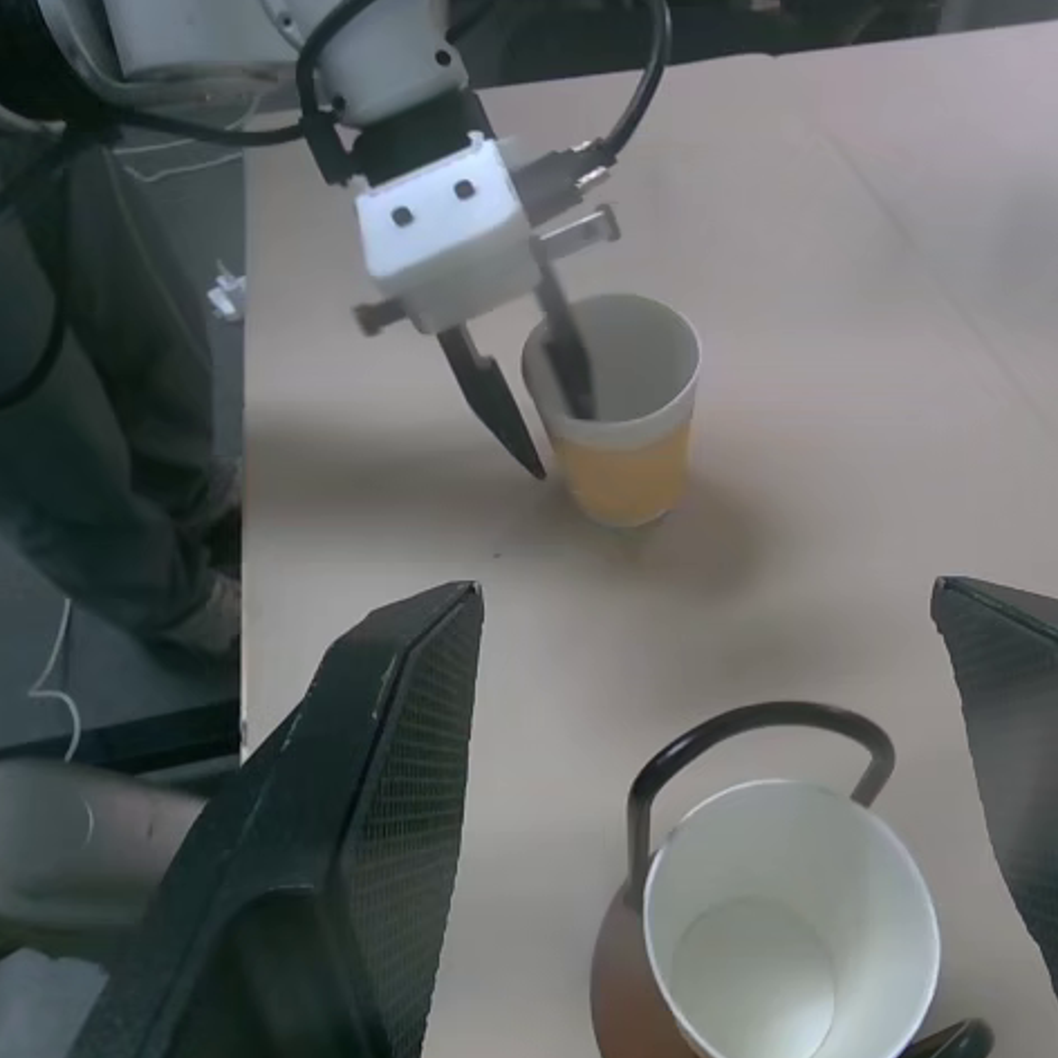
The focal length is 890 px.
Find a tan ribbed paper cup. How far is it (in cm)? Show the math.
Position in the image: (624, 458)
Opposite edges: (595, 519), (617, 294)
Span in the image = √((617 - 595)² + (519 - 294)²) = 226 px
Physical span ≈ 9.9 cm
Depth = focal length × physical span / span in the image = 890 × 9.9 / 226 = 39.0 cm
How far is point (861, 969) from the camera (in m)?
0.27
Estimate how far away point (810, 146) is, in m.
0.60
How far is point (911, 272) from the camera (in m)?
0.52
